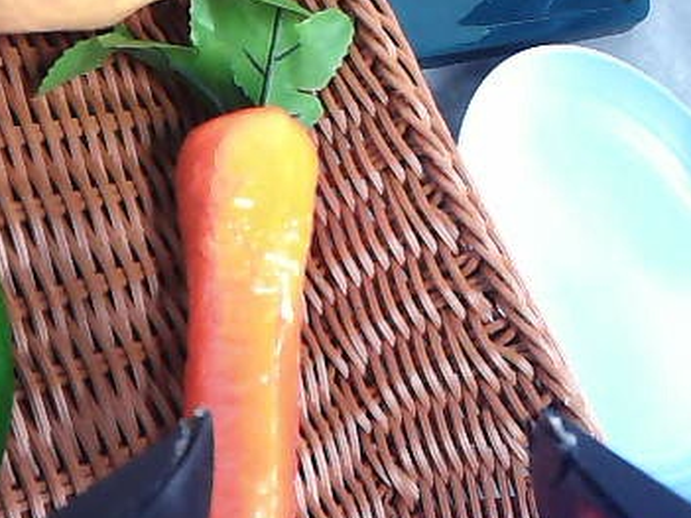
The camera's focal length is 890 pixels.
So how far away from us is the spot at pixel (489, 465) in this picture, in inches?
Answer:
10.0 inches.
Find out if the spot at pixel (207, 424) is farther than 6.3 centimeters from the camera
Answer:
Yes.
